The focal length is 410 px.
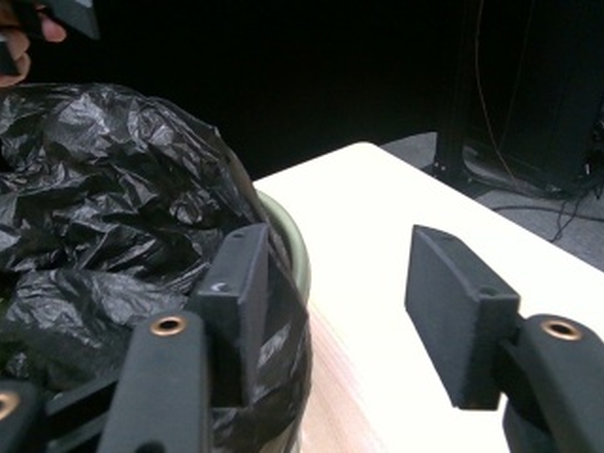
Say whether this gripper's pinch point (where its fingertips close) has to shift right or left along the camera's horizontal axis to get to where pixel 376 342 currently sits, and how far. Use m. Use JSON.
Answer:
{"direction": "right", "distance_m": 0.066}

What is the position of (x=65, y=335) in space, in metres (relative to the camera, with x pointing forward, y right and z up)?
(0.202, -0.118, -0.054)

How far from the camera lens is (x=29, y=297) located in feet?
0.74

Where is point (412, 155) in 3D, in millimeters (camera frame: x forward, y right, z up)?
(1780, 477, 307)

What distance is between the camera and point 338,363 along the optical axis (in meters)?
0.39

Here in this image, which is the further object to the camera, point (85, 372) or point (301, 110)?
point (301, 110)

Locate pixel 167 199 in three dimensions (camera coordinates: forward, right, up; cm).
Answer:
(25.6, -8.5, 1.7)

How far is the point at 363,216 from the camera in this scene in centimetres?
57.2

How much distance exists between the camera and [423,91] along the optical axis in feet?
5.28

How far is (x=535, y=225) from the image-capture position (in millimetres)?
1548

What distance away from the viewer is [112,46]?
101.1cm

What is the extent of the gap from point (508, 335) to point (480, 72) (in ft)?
5.59

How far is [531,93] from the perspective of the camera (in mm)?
1464

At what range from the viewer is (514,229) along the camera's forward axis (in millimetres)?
515

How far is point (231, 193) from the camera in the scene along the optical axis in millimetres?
248

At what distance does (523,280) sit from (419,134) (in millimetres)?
1471

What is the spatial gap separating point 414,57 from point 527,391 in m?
1.62

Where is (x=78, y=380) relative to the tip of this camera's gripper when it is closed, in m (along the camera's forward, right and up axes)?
(0.062, -0.104, -0.060)

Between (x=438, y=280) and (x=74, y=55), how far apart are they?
1148mm

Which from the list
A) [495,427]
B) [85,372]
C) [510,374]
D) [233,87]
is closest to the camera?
[510,374]

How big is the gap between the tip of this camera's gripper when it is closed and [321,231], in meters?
0.44

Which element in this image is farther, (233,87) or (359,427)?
(233,87)

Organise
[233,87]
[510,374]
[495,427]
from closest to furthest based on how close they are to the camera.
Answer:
[510,374], [495,427], [233,87]

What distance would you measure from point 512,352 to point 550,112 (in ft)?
5.53

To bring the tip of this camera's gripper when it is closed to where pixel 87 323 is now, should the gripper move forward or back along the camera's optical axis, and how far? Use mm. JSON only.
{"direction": "forward", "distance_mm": 99}

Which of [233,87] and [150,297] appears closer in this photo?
[150,297]

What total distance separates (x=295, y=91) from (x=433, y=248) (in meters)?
1.32
